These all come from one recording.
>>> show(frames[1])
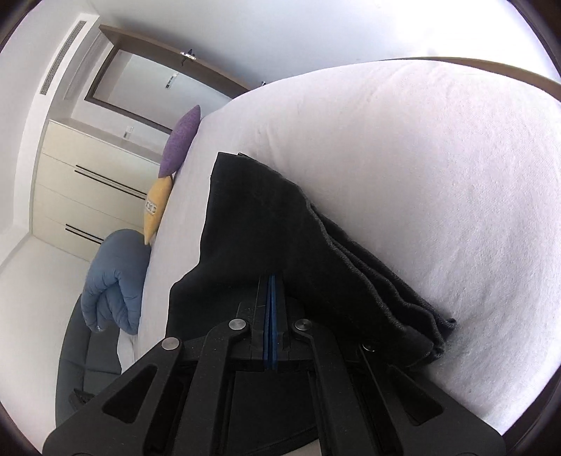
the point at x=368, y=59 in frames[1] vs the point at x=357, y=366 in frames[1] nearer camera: The point at x=357, y=366 in frames[1]
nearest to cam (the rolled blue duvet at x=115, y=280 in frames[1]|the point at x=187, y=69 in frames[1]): The rolled blue duvet at x=115, y=280 in frames[1]
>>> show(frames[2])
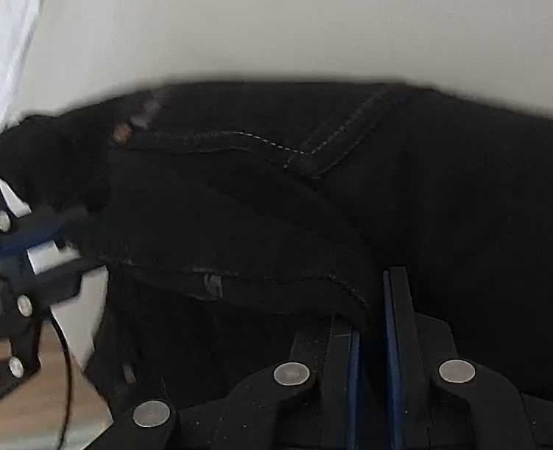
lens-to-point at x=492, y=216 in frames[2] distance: 0.13 m
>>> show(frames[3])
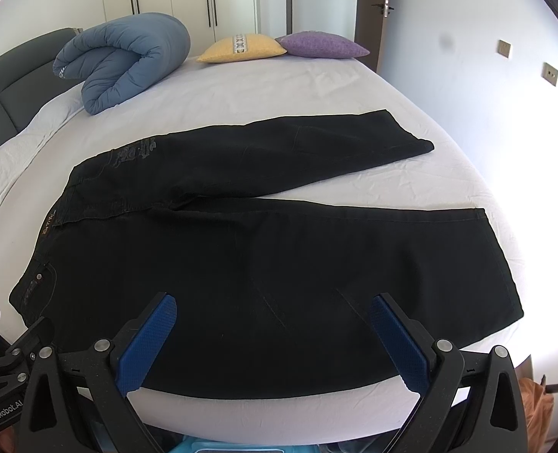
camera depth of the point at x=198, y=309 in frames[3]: 0.20 m
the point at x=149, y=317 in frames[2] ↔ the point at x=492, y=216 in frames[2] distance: 0.15 m
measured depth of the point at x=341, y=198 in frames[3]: 0.29 m
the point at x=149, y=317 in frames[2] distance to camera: 0.20 m
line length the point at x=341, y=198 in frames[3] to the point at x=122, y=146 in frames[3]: 0.47 m
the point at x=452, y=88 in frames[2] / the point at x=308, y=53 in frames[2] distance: 0.07 m
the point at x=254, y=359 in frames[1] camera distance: 0.07 m
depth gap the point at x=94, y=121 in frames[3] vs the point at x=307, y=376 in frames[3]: 0.47 m
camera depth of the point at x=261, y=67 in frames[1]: 1.39 m
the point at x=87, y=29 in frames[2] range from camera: 0.41 m
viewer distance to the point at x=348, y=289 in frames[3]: 0.21 m
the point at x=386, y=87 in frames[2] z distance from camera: 0.16 m
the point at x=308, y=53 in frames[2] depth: 0.19 m
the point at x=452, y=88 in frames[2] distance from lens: 0.14 m
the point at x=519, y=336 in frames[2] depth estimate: 0.13 m
